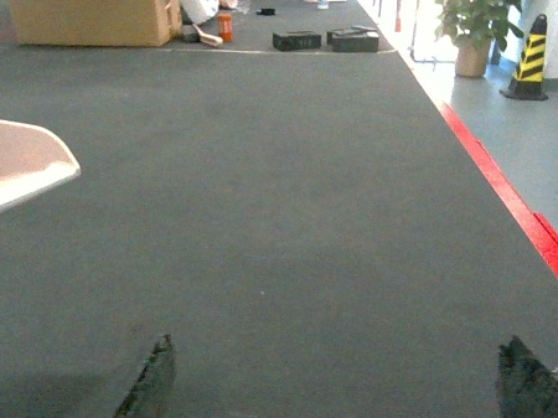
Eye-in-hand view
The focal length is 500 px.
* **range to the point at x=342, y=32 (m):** 1.599
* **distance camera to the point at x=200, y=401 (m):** 0.351
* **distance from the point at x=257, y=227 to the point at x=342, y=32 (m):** 1.202
